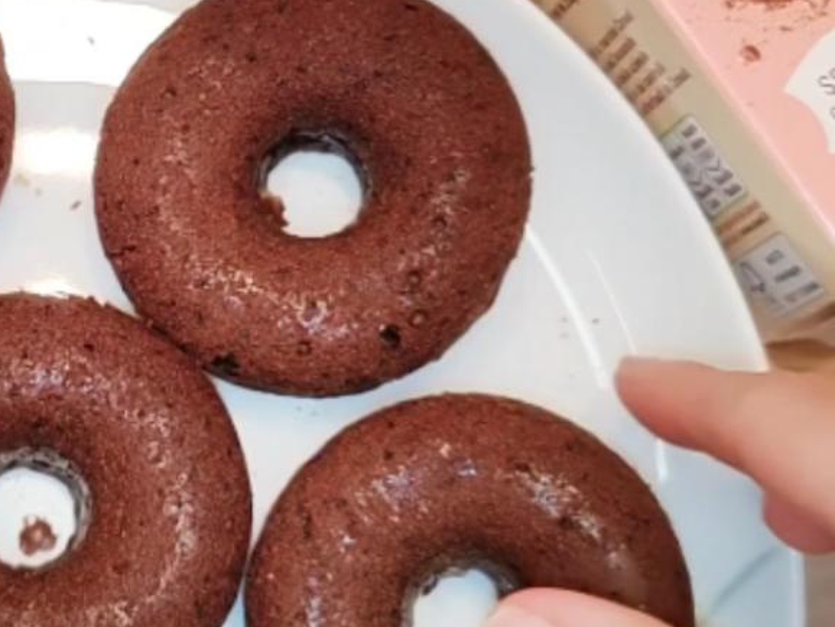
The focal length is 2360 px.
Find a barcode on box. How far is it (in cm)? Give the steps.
Pixel: (704, 169)
Endpoints: (675, 124), (730, 207)
Size in the image = √((730 − 675)² + (207 − 124)²) = 100 px
Physical size ≈ 1.7 cm
Distance from the camera = focal length × physical size / size in the image = 2360 × 1.7 / 100 = 40.1 cm
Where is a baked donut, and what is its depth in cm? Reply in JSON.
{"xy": [392, 559], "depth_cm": 39.3}
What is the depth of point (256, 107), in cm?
40.3
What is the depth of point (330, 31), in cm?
40.4
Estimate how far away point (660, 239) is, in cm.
40.9
